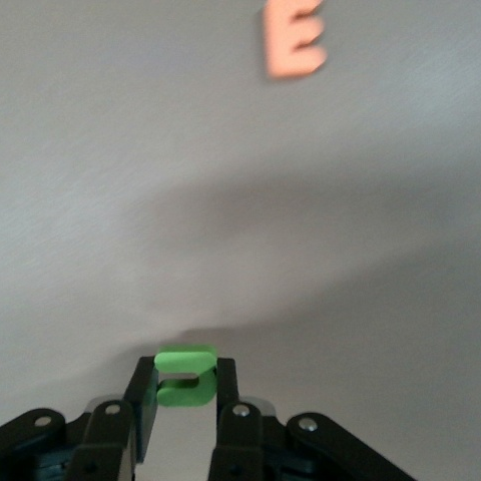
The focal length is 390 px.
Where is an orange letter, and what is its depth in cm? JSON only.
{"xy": [291, 30], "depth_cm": 15.7}
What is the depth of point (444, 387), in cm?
18.0
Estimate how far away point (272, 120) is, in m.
0.17
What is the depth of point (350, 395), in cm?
18.1
